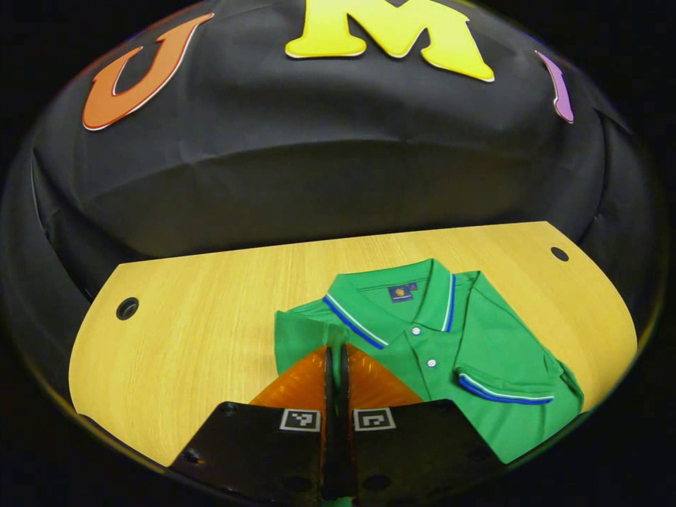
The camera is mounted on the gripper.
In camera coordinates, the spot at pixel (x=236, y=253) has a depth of 37 centimeters.
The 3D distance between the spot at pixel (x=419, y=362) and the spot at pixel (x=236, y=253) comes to 34 centimeters.
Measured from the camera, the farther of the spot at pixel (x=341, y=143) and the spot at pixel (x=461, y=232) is the spot at pixel (x=461, y=232).
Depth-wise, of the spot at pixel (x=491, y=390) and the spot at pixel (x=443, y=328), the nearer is the spot at pixel (x=491, y=390).
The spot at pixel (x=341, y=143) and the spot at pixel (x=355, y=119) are 4 centimeters apart.
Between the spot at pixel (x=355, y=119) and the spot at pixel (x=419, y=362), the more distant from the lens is the spot at pixel (x=355, y=119).
